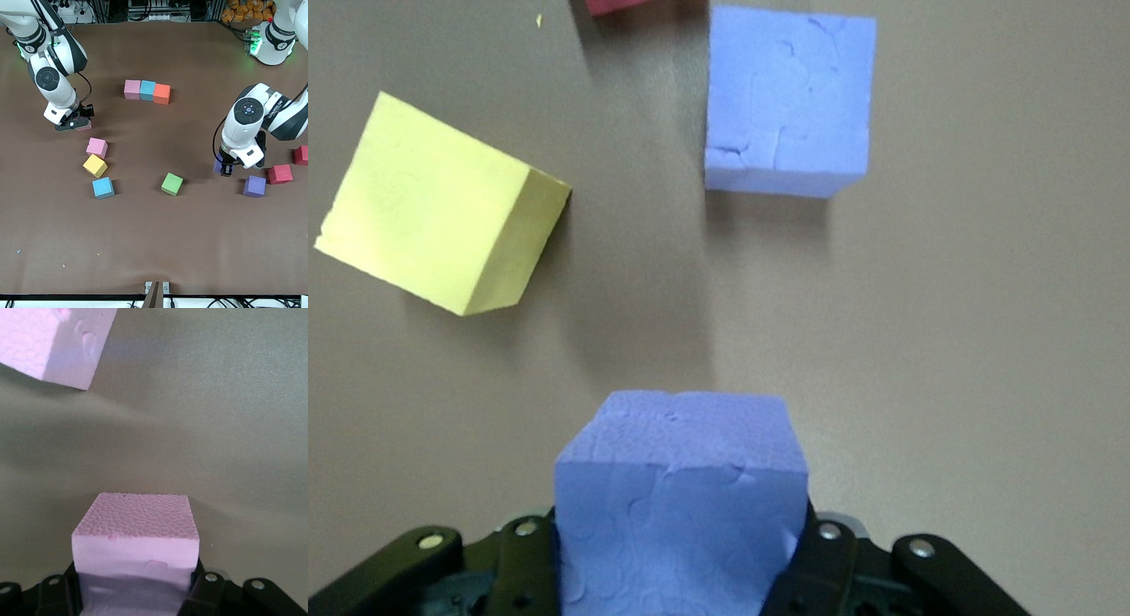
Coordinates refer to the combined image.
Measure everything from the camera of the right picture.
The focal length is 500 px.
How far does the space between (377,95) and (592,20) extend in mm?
109

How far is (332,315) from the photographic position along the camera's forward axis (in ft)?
0.795

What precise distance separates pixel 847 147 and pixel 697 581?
0.509 ft

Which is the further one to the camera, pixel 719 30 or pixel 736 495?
pixel 719 30

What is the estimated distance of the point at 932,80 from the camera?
0.247m

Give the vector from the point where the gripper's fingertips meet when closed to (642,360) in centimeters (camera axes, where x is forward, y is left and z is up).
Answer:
(8.8, 3.0, 3.9)

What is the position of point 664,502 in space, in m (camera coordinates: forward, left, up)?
(0.111, 0.013, -0.042)

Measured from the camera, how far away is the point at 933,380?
0.260 meters

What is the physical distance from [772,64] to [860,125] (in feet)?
0.132

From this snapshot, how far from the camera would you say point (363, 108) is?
235mm

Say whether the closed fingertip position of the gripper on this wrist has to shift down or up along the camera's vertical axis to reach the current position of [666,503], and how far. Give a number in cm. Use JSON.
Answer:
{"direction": "up", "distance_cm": 2.0}

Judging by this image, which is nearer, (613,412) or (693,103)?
(613,412)

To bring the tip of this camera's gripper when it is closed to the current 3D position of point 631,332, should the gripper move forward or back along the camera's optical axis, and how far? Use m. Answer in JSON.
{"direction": "forward", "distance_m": 0.086}

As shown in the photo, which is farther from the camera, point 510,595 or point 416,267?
point 416,267

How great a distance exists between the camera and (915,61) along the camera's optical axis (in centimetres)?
24.5

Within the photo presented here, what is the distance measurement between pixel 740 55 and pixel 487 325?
17.2cm

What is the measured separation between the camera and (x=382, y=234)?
183mm

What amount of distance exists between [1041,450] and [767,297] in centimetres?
17.2

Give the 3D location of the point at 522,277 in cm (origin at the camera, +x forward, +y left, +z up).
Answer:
(23.4, 9.4, 1.7)

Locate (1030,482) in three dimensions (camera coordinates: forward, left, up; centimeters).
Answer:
(26.8, -16.7, -9.2)

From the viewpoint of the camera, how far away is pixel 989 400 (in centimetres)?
26.3

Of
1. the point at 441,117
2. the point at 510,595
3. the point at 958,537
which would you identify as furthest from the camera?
the point at 958,537

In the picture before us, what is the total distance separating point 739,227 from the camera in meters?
0.248

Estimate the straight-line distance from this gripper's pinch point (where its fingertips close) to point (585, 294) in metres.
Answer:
0.124

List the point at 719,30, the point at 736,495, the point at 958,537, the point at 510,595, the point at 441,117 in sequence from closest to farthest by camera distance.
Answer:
1. the point at 510,595
2. the point at 736,495
3. the point at 719,30
4. the point at 441,117
5. the point at 958,537

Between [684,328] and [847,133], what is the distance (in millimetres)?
119

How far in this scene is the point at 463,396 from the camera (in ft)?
0.817
